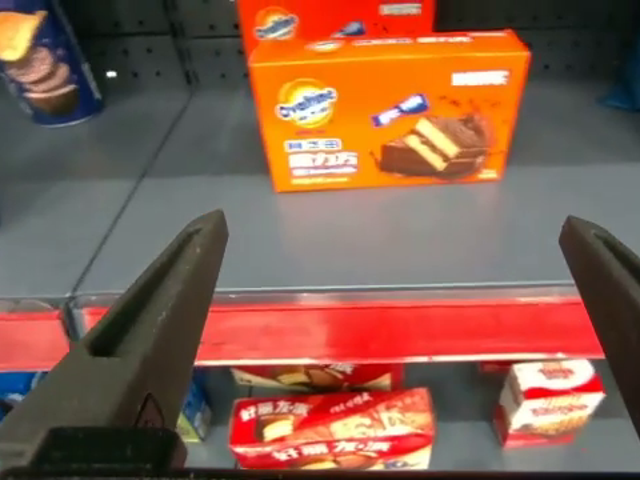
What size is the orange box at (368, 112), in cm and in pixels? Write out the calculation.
Real size ~ 16.9 cm
Edge pixels: (258, 118), (519, 104)
Size in the image = sqrt((519 - 258)**2 + (118 - 104)**2) = 261 px
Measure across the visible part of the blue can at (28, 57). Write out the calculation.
Real size ~ 6.3 cm
Edge pixels: (3, 70), (72, 35)
Size in the image = sqrt((72 - 3)**2 + (70 - 35)**2) = 77 px
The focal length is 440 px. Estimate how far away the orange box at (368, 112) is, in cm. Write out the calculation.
Distance from the camera = focal length * real size / size in the image = 440 * 16.9 / 261 = 28.5 cm
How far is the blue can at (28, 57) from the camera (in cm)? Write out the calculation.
Distance from the camera = focal length * real size / size in the image = 440 * 6.3 / 77 = 36.0 cm
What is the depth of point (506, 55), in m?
0.258
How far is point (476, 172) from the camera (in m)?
0.317
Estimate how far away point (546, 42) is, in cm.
42.5
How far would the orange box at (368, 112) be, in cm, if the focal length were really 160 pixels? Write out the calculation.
Distance from the camera = focal length * real size / size in the image = 160 * 16.9 / 261 = 10.4 cm
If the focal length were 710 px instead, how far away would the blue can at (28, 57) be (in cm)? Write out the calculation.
Distance from the camera = focal length * real size / size in the image = 710 * 6.3 / 77 = 58.1 cm
